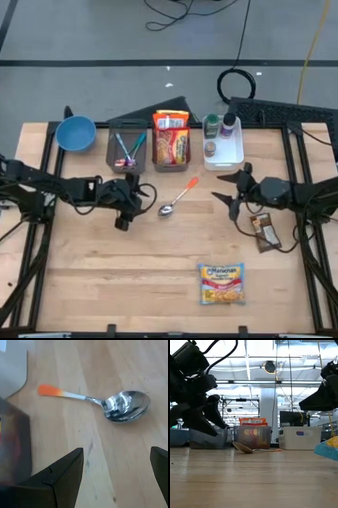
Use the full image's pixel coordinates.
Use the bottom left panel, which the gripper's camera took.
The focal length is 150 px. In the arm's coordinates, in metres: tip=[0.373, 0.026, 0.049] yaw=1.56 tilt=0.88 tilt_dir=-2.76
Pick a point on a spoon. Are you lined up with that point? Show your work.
Spoon: pixel (114, 405)
Going straight down, the gripper lands at: (134, 464)
Error right in the image ≈ -0.011 m
Error up in the image ≈ 0.061 m
Image right, in the arm's axes = (cos(yaw), sin(yaw)) = (cos(1.56), sin(1.56)) = (0.011, 1.000)
Image up, in the arm's axes = (-sin(yaw), cos(yaw)) = (-1.000, 0.011)
Move = error right × image right + error up × image up = -0.011 × (0.011, 1.000) + 0.061 × (-1.000, 0.011) = (-0.061, -0.010) m
New position = tip + move = (0.373, 0.026) + (-0.061, -0.010) = (0.312, 0.016) m
Distance to move = √((-0.061)² + (-0.010)²) = 0.062 m
Lined up (within 0.02 m)? 0.062 ≥ 0.02, so no
